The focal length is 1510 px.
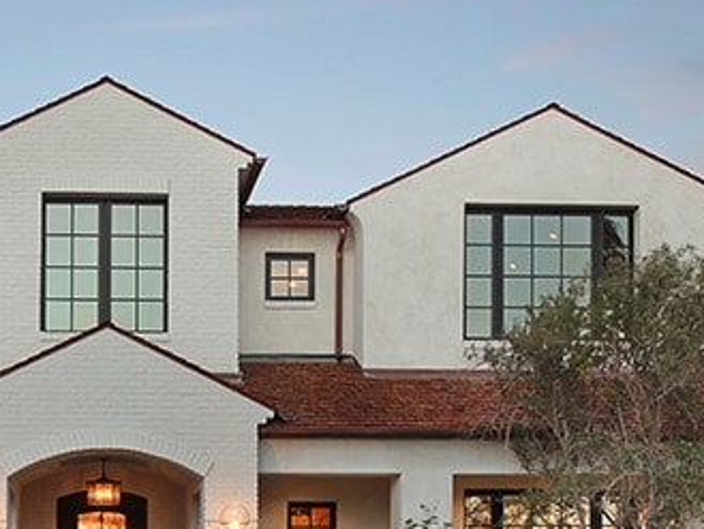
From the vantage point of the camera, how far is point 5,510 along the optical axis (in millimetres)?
17747

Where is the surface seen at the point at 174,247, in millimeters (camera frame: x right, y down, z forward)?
(-2371, -231, 20112)

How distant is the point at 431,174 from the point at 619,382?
486 centimetres

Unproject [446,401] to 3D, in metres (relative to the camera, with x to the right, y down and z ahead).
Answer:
(1.19, 1.77, 19.81)

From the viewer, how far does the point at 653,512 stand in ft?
54.2

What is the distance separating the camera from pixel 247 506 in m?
18.1

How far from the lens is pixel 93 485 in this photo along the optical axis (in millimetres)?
19518

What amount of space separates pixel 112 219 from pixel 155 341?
1.75 m

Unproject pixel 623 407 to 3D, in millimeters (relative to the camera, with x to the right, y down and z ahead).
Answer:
(2943, 1580, 17145)

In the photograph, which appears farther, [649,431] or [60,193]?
[60,193]

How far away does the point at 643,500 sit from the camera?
16.9 m

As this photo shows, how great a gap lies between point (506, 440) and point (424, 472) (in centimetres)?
109

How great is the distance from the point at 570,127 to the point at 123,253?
6.26 m

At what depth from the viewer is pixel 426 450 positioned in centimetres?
1908

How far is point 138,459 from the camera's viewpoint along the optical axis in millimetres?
18823

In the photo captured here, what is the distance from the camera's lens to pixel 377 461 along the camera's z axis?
19.0 metres

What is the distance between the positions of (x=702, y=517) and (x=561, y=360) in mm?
2200

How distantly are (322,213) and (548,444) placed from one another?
534 centimetres

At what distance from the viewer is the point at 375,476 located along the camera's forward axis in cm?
1953
